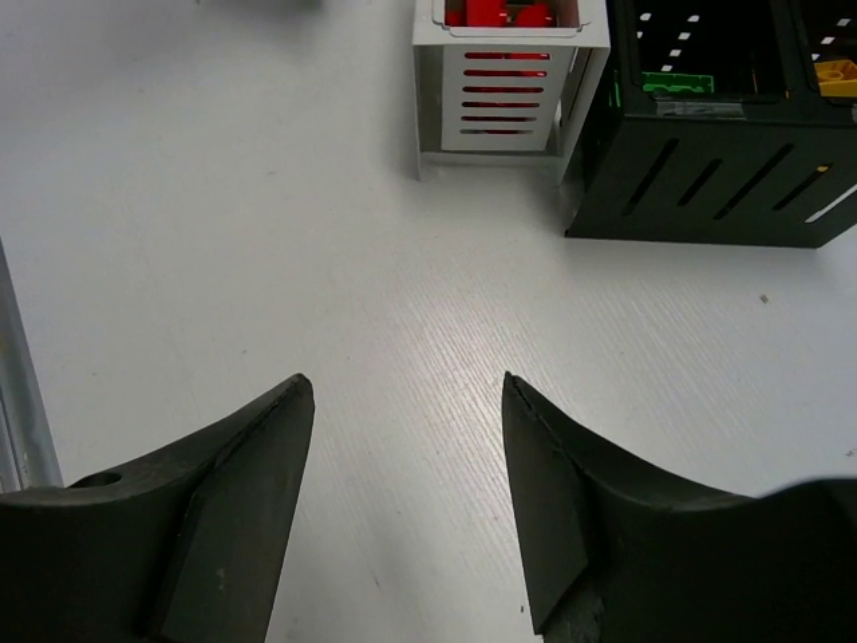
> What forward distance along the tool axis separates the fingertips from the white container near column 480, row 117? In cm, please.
25.1 centimeters
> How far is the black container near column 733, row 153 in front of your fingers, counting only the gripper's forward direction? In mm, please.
176 millimeters
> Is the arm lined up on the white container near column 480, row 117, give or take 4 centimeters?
no
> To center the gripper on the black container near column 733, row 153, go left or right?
right
